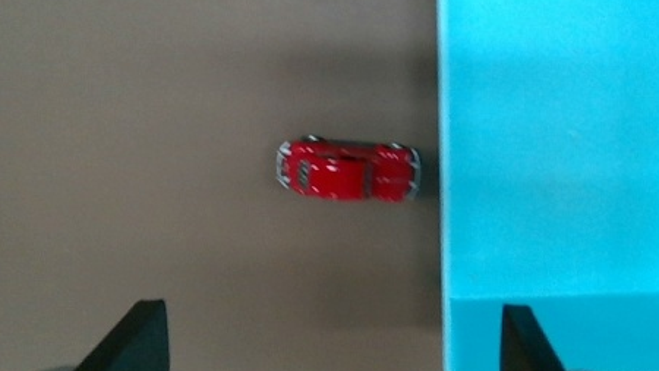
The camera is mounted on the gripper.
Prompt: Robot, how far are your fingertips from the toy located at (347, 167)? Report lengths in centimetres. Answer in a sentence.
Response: The toy located at (347, 167) lies roughly 26.8 cm from the fingertips.

